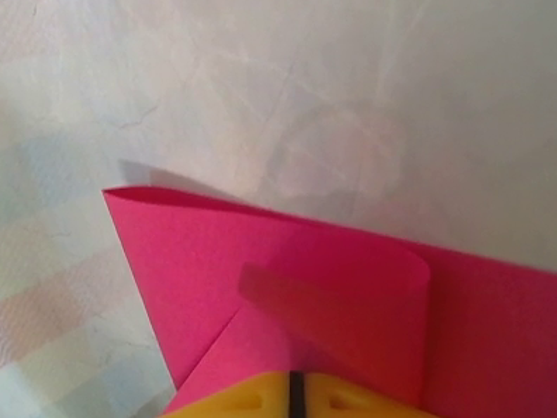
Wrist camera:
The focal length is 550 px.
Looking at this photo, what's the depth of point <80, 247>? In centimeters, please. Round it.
About 15 cm from the camera.
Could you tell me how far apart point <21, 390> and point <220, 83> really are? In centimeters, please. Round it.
Best guess: 29 cm.
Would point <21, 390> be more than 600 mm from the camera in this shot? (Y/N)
N
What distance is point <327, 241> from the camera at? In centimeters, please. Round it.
I'd say 7 cm.
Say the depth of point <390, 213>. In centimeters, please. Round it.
Around 7 cm.
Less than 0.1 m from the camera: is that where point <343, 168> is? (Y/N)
Y
